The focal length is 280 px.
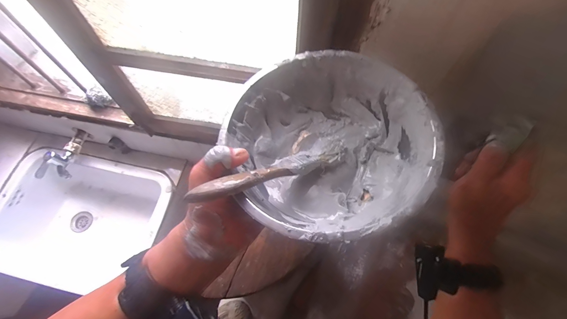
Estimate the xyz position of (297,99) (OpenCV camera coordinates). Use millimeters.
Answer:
(18, -73, 337)

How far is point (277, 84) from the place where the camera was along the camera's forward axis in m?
0.321

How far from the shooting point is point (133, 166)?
0.839 metres

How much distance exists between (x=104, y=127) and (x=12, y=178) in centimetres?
37.8

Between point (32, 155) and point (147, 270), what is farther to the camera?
point (32, 155)

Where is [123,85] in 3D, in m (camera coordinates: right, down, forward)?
(-0.322, -0.148, 0.561)

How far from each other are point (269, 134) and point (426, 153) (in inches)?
6.53

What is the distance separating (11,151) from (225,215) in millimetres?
1004

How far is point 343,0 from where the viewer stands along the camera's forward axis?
323 mm

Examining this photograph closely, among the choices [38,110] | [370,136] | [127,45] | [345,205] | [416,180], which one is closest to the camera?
[416,180]

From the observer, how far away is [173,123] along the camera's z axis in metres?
0.709

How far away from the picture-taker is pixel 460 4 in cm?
29.1

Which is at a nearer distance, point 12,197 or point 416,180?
point 416,180

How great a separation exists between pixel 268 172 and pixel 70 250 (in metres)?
1.004

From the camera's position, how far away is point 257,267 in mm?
361

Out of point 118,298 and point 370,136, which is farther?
point 370,136

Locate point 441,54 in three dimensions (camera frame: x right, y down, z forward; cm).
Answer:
(19.2, -12.8, 33.8)

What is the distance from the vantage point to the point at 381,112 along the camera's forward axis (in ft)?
1.041

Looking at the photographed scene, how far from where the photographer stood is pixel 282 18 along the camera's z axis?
0.565 m

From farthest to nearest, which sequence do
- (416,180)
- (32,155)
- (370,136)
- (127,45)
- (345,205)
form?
1. (32,155)
2. (127,45)
3. (370,136)
4. (345,205)
5. (416,180)

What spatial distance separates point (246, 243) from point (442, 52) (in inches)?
12.52

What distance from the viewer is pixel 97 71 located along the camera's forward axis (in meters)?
0.516

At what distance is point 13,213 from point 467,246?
3.752 feet
